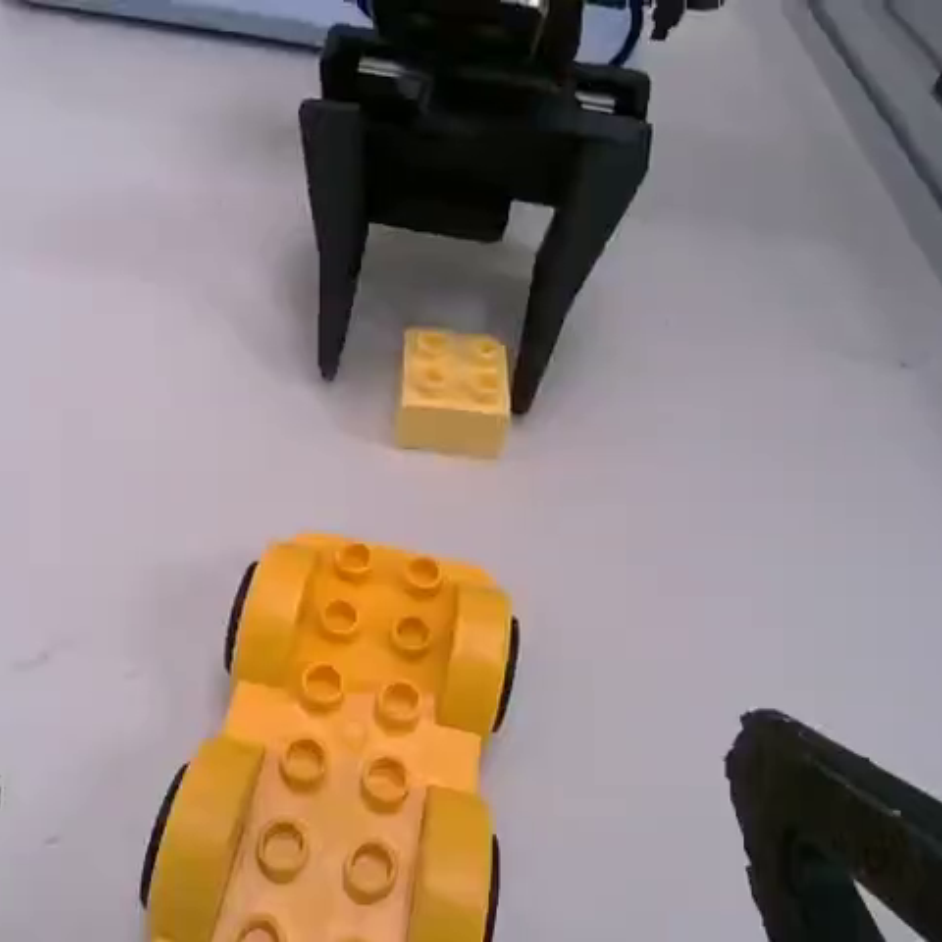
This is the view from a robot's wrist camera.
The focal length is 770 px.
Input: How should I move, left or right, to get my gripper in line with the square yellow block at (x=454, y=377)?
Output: Right
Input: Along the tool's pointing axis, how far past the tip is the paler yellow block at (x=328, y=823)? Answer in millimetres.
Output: 27 millimetres
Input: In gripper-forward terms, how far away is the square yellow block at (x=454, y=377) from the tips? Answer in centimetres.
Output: 15 centimetres
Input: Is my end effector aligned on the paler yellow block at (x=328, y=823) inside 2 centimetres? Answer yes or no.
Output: No
